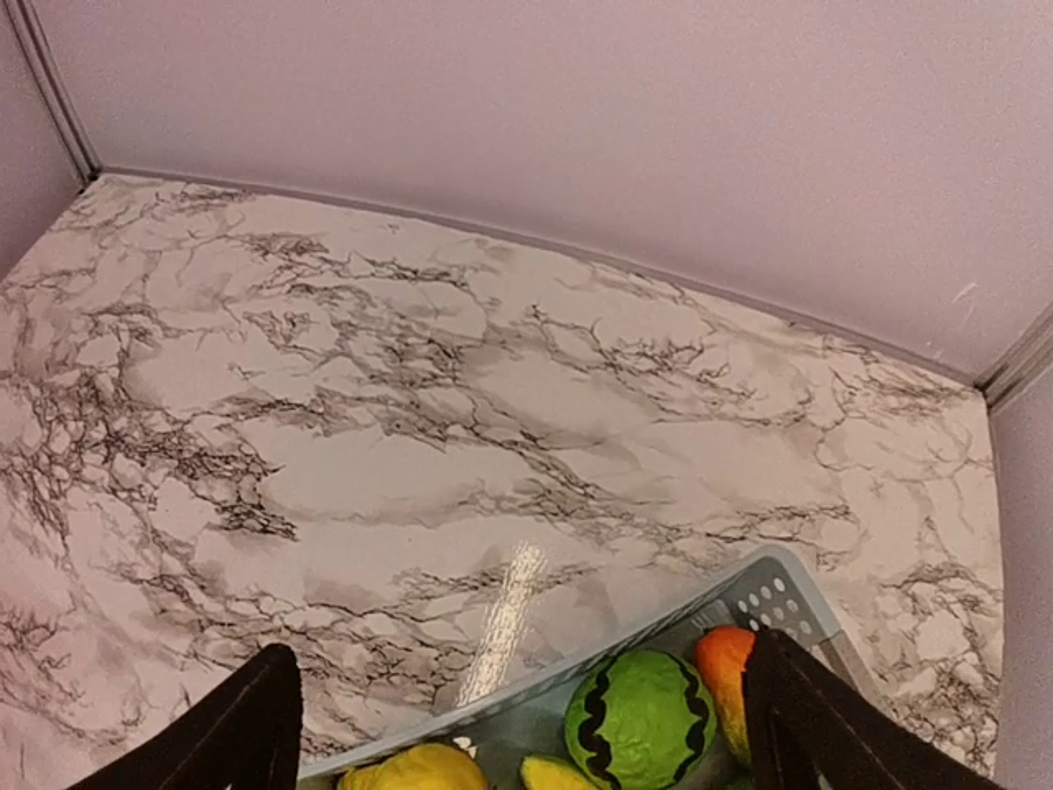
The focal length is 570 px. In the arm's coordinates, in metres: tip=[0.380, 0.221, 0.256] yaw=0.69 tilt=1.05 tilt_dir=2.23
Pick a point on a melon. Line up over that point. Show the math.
Melon: pixel (639, 720)
Where the gripper would land: (499, 711)
Offset right in the image ~ 0.065 m
Offset up in the image ~ -0.009 m
Image right, in the arm's axes = (cos(yaw), sin(yaw)) = (cos(0.69), sin(0.69)) = (0.771, 0.637)
Image up, in the arm's axes = (-sin(yaw), cos(yaw)) = (-0.637, 0.771)
Move = offset right * image right + offset up * image up = 0.065 * (0.771, 0.637) + (-0.009) * (-0.637, 0.771) = (0.056, 0.034) m
New position = tip + move = (0.380, 0.221) + (0.056, 0.034) = (0.436, 0.255) m
Distance to move = sqrt(0.056**2 + 0.034**2) = 0.066 m
Lined up before moving (within 0.02 m)? 0.066 >= 0.02, so no
